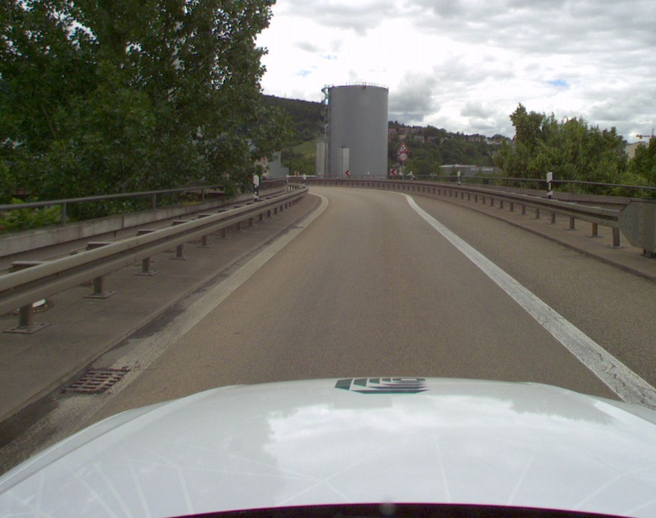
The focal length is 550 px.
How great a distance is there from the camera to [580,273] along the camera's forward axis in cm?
788

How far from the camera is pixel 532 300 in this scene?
21.1ft

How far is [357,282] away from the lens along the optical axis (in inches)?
304

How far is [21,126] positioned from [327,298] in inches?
355

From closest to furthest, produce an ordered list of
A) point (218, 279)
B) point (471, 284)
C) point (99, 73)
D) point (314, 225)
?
point (471, 284)
point (218, 279)
point (99, 73)
point (314, 225)

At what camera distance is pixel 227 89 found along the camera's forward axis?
593 inches

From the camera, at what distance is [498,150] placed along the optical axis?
105 feet

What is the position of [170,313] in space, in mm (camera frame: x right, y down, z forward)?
(-1666, 547, 6268)

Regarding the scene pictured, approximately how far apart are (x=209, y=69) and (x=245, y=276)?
8.38 meters

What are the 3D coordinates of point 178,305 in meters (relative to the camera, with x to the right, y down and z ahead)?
(-1.67, 0.49, 6.61)

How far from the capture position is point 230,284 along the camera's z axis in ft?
25.3

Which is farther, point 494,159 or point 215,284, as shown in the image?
point 494,159

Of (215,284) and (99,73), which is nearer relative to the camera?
(215,284)

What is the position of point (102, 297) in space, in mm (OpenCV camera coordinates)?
(-2526, 388, 6648)

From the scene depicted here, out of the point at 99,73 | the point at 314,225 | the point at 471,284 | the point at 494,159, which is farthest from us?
the point at 494,159

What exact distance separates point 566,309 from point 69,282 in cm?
499

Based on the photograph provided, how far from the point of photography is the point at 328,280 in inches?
314

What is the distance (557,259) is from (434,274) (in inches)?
95.9

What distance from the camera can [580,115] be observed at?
28.2 meters

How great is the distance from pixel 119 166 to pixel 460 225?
8.54 meters

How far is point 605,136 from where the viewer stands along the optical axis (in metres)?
27.4

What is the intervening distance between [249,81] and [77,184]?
219 inches

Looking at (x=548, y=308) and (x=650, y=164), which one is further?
(x=650, y=164)
